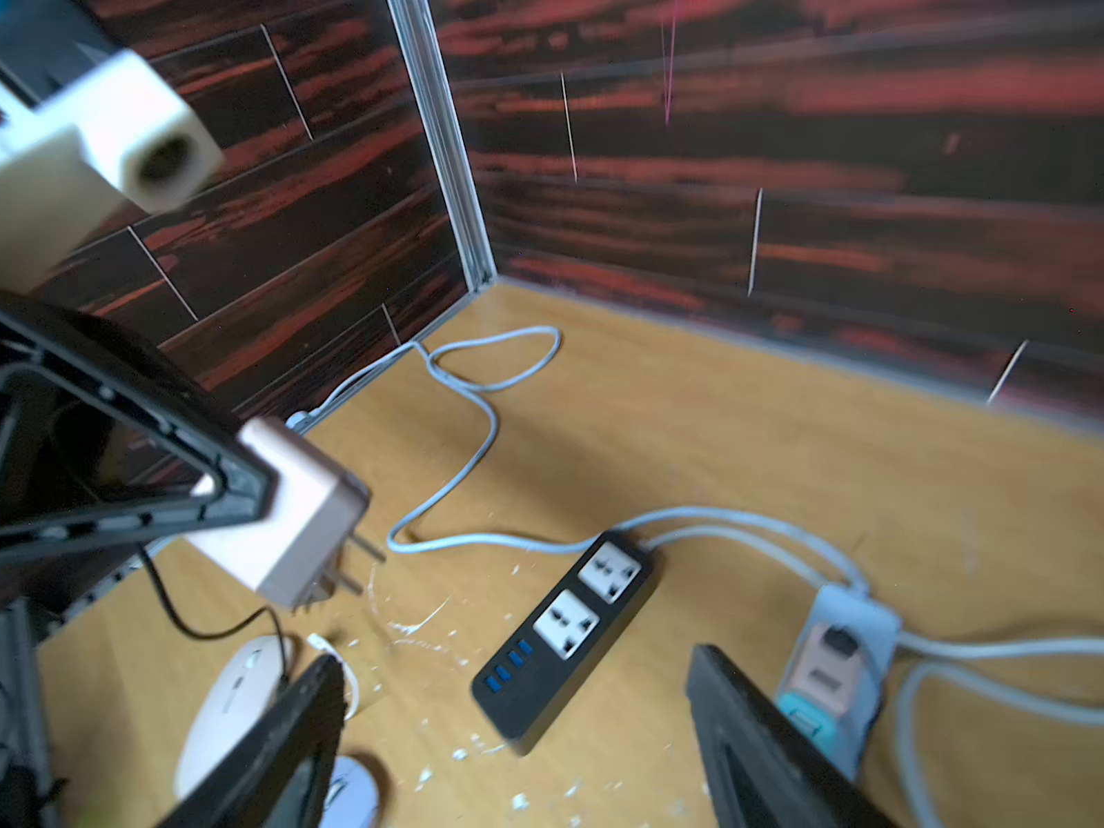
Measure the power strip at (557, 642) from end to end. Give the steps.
Physical span ≈ 15.4 cm
Opposite edges: (494, 723), (636, 545)
Apparent span = √((636 - 494)² + (723 - 545)²) = 228 px
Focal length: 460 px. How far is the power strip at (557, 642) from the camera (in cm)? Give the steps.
Distance = focal length × physical span / apparent span = 460 × 15.4 / 228 = 31.1 cm
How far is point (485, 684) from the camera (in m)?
0.318
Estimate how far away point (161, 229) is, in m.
0.503
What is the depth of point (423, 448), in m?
0.540
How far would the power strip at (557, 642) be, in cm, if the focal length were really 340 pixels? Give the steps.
Distance = focal length × physical span / apparent span = 340 × 15.4 / 228 = 23.0 cm
